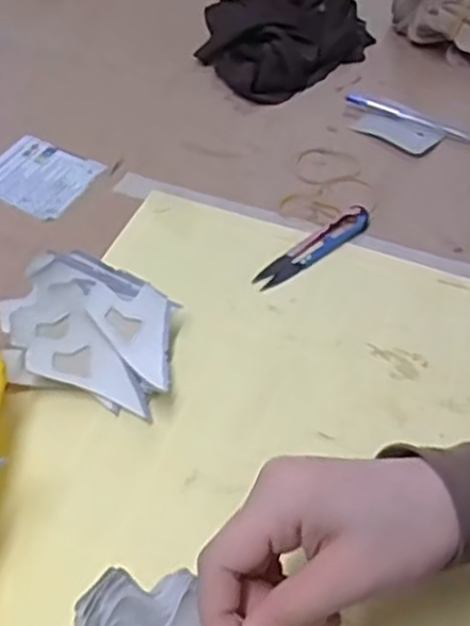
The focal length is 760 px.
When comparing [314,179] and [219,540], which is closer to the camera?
[219,540]

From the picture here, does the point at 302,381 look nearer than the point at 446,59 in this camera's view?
Yes

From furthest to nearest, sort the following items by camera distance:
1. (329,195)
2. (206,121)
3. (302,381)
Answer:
(206,121) > (329,195) > (302,381)

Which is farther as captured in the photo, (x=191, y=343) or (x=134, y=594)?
(x=191, y=343)

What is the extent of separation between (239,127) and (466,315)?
0.247 metres

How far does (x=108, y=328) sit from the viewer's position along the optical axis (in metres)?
0.474

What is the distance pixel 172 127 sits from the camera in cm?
63.8

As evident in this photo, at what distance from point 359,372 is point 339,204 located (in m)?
0.143

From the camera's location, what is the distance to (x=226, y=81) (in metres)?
0.663

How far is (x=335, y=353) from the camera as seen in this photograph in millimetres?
493

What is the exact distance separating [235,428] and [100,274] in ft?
0.436

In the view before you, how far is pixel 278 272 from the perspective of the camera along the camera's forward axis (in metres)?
0.535

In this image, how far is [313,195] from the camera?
57.8 cm

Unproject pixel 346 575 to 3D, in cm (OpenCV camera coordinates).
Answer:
(4.3, 10.1, 31.0)

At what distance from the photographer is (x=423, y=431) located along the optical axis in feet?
1.506

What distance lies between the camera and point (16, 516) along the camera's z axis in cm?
43.2

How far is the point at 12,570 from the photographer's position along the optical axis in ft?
1.367

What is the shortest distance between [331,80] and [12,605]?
0.490m

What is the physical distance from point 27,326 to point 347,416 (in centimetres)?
20.2

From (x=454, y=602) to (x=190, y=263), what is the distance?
10.49 inches

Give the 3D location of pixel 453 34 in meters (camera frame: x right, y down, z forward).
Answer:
(0.196, -0.249, 0.664)

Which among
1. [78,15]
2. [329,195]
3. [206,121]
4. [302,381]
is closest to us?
[302,381]

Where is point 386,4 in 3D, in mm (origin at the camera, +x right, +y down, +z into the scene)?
(147, -299, 716)
